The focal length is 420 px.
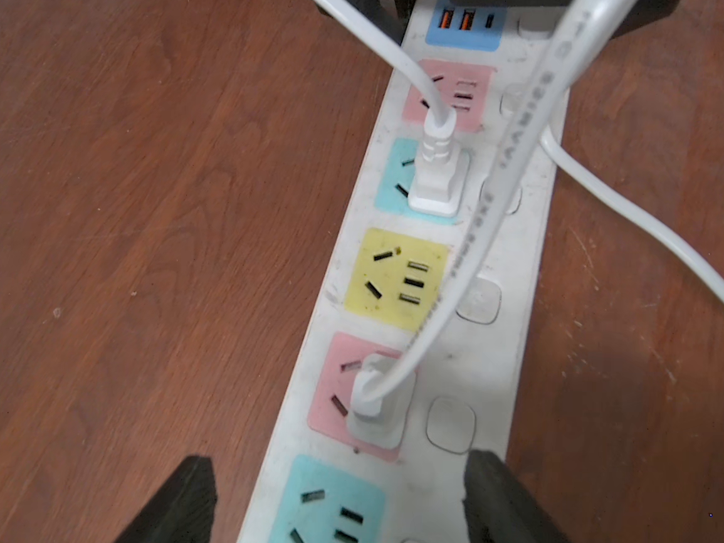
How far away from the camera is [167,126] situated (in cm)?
24.4

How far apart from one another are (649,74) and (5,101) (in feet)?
1.293

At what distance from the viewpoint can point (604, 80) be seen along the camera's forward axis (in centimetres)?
20.6

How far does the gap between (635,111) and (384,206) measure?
12.8cm

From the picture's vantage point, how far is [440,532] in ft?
0.472

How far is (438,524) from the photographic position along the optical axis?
0.474 ft

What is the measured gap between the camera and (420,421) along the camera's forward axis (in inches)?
6.06

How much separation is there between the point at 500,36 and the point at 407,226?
3.79 inches

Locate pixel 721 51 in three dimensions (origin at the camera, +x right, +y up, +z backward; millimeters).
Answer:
(170, 98, -201)

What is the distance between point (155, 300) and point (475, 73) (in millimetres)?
185

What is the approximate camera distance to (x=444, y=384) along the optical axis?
15.6cm

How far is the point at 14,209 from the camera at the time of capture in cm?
24.5

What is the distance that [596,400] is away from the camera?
167mm

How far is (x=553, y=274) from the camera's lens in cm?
18.2

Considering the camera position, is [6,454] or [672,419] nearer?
[672,419]

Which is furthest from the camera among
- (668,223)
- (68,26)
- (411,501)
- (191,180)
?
(68,26)

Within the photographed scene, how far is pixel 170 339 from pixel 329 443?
9.7 centimetres

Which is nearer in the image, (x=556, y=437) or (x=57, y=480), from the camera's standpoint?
(x=556, y=437)

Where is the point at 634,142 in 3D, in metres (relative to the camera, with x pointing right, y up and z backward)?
(0.124, 0.056, -0.194)

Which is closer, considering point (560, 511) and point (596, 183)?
point (560, 511)

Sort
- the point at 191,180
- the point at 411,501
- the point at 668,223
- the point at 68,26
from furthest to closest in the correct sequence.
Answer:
the point at 68,26
the point at 191,180
the point at 668,223
the point at 411,501

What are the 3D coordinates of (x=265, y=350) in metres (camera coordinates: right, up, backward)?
(-0.045, -0.033, -0.193)

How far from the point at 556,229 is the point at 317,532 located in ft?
0.482
